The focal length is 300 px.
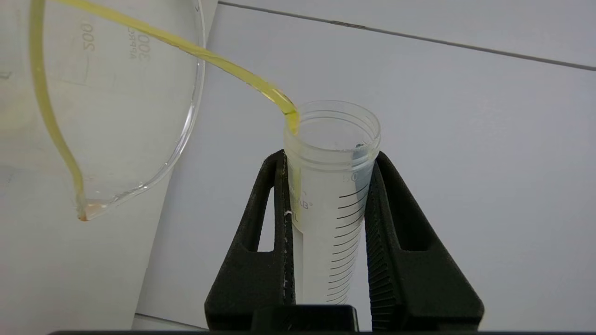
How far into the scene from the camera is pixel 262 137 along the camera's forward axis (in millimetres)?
372

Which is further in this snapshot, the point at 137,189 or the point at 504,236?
the point at 504,236

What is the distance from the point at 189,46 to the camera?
0.319 meters

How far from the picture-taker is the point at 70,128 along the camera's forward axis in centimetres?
19.5

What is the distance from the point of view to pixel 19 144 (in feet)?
0.535

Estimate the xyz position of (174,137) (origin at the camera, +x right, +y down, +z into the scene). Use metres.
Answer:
(-0.143, -0.039, 0.345)

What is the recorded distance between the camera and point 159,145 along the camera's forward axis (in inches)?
12.29

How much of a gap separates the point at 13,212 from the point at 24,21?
0.335 ft

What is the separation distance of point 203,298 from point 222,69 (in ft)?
0.913

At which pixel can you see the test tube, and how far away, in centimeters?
[332,195], 15.1 centimeters

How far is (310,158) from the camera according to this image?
14.3 centimetres

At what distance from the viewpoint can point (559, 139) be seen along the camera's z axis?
1.220 feet

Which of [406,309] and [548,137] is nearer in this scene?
[406,309]

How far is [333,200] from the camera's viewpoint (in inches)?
6.04

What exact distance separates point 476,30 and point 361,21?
0.149 meters

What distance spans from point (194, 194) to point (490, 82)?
0.393 metres

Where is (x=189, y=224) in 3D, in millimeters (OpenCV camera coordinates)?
(-132, 63, 359)

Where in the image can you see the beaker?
(107, 102)

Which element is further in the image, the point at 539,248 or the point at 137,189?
the point at 539,248
